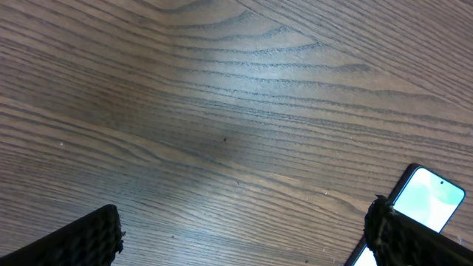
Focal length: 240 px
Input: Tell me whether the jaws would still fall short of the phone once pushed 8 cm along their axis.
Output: Yes
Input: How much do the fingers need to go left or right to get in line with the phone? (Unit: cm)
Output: Right by 19.4 cm
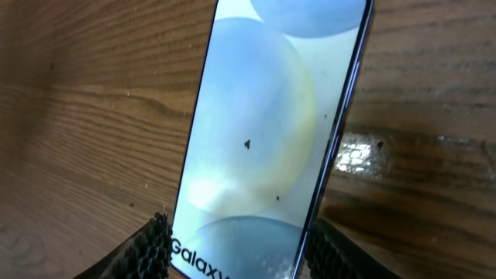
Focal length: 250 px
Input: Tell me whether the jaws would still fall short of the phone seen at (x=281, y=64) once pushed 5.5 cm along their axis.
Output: No
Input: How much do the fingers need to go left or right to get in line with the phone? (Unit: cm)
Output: Right by 1.6 cm
